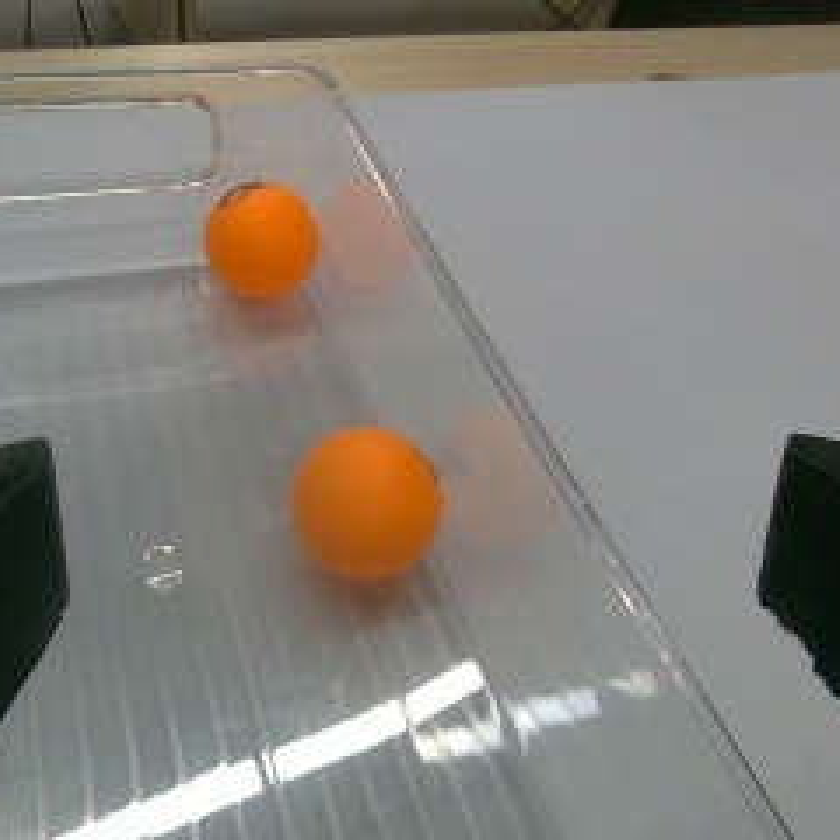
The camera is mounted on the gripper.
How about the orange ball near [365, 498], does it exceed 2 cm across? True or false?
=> True.
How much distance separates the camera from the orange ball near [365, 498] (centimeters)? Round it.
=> 19
